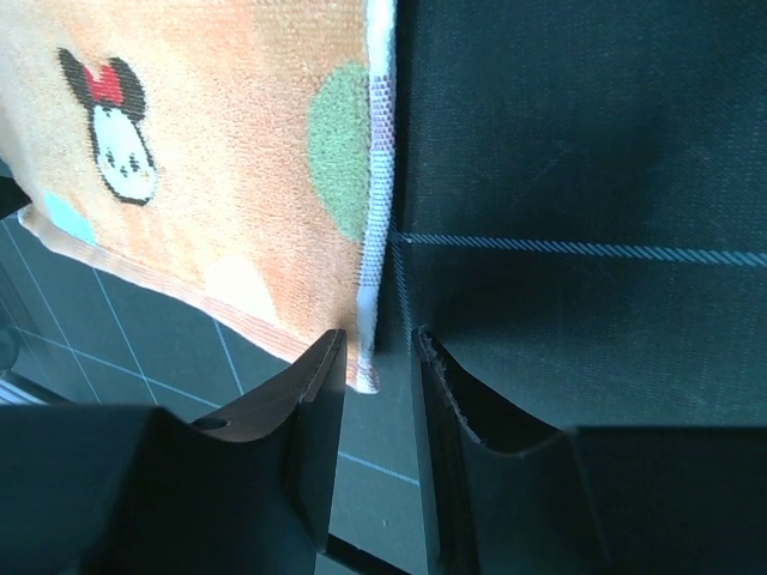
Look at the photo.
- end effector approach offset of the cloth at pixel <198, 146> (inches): 2.4
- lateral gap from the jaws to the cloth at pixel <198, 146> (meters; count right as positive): -0.063
